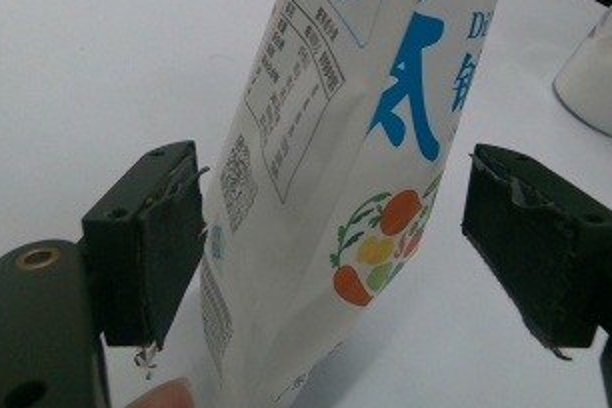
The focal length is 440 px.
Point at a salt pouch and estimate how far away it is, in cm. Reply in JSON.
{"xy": [287, 269], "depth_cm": 9.1}
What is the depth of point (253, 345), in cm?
10.3
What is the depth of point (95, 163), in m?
0.19
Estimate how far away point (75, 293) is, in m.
0.06
